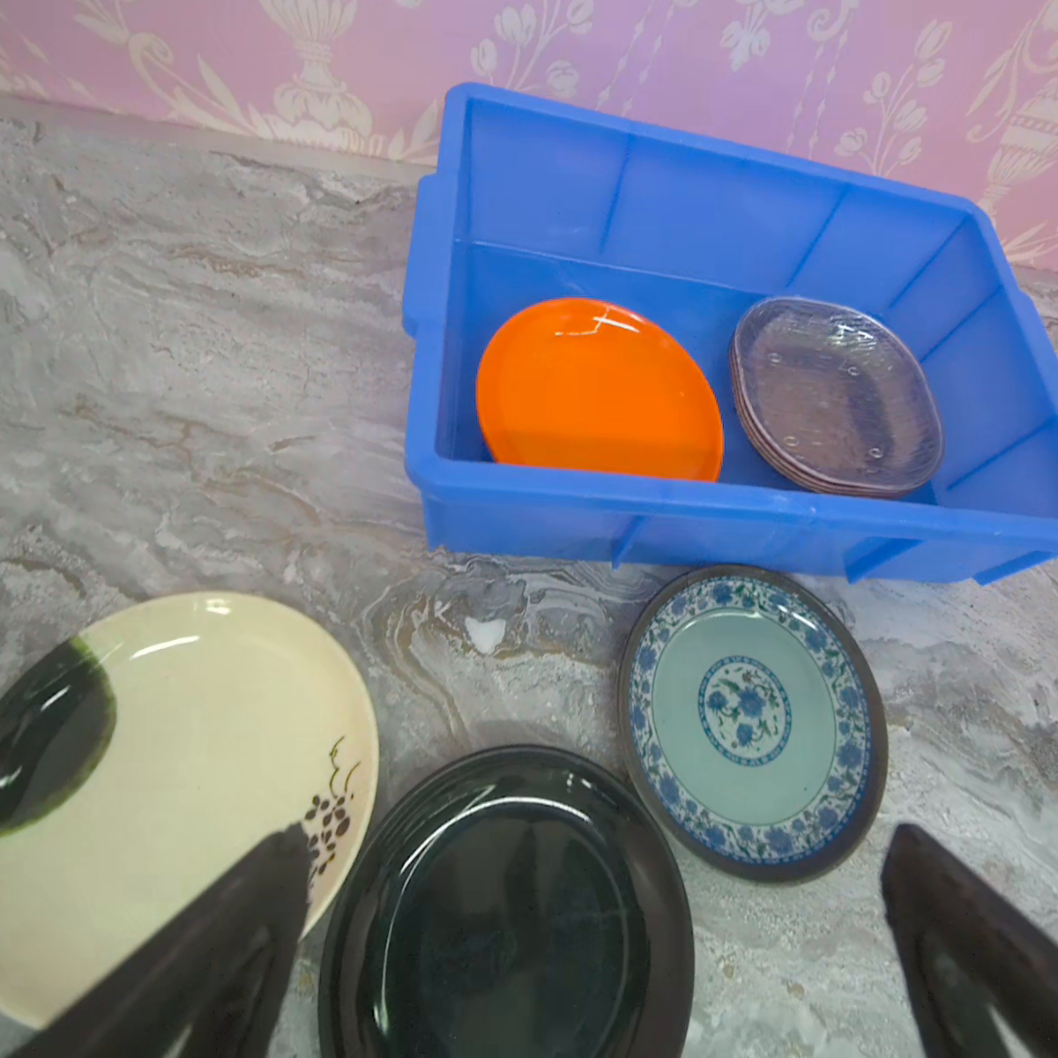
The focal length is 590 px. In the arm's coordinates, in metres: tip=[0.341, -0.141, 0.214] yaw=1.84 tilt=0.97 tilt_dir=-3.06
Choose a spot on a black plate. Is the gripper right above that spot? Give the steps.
Black plate: at (510, 912)
Where the gripper would land: (485, 850)
Error right in the picture ≈ 0.014 m
Error up in the picture ≈ -0.022 m
Picture right, in the arm's axes = (cos(yaw), sin(yaw)) = (cos(1.84), sin(1.84)) = (-0.266, 0.964)
Picture up, in the arm's axes = (-sin(yaw), cos(yaw)) = (-0.964, -0.266)
Move = error right * picture right + error up * picture up = 0.014 * (-0.266, 0.964) + (-0.022) * (-0.964, -0.266) = (0.017, 0.019) m
Target = tip + move = (0.341, -0.141) + (0.017, 0.019) = (0.358, -0.122) m
Length of the move = sqrt(0.017^2 + 0.019^2) = 0.025 m
Lined up (within 0.02 m)? 0.025 >= 0.02, so no
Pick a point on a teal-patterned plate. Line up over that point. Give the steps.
Teal-patterned plate: at (752, 714)
Where the gripper would land: (485, 850)
Error right in the picture ≈ 0.140 m
Error up in the picture ≈ 0.060 m
Picture right, in the arm's axes = (cos(yaw), sin(yaw)) = (cos(1.84), sin(1.84)) = (-0.266, 0.964)
Picture up, in the arm's axes = (-sin(yaw), cos(yaw)) = (-0.964, -0.266)
Move = error right * picture right + error up * picture up = 0.140 * (-0.266, 0.964) + 0.060 * (-0.964, -0.266) = (-0.095, 0.119) m
Target = tip + move = (0.341, -0.141) + (-0.095, 0.119) = (0.246, -0.022) m
Length of the move = sqrt((-0.095)^2 + 0.119^2) = 0.152 m
Lined up before moving (within 0.02 m)? 0.152 >= 0.02, so no
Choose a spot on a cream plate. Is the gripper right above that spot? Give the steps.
Cream plate: at (187, 729)
Where the gripper would land: (485, 850)
Error right in the picture ≈ -0.131 m
Error up in the picture ≈ 0.044 m
Picture right, in the arm's axes = (cos(yaw), sin(yaw)) = (cos(1.84), sin(1.84)) = (-0.266, 0.964)
Picture up, in the arm's axes = (-sin(yaw), cos(yaw)) = (-0.964, -0.266)
Move = error right * picture right + error up * picture up = -0.131 * (-0.266, 0.964) + 0.044 * (-0.964, -0.266) = (-0.008, -0.138) m
Target = tip + move = (0.341, -0.141) + (-0.008, -0.138) = (0.333, -0.279) m
Length of the move = sqrt((-0.008)^2 + (-0.138)^2) = 0.138 m
Lined up (within 0.02 m)? 0.138 >= 0.02, so no
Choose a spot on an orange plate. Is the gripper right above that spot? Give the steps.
Orange plate: at (593, 391)
Where the gripper would land: (485, 850)
Error right in the picture ≈ 0.046 m
Error up in the picture ≈ 0.232 m
Picture right, in the arm's axes = (cos(yaw), sin(yaw)) = (cos(1.84), sin(1.84)) = (-0.266, 0.964)
Picture up, in the arm's axes = (-sin(yaw), cos(yaw)) = (-0.964, -0.266)
Move = error right * picture right + error up * picture up = 0.046 * (-0.266, 0.964) + 0.232 * (-0.964, -0.266) = (-0.236, -0.017) m
Target = tip + move = (0.341, -0.141) + (-0.236, -0.017) = (0.105, -0.158) m
Length of the move = sqrt((-0.236)^2 + (-0.017)^2) = 0.237 m
Lined up (within 0.02 m)? 0.237 >= 0.02, so no
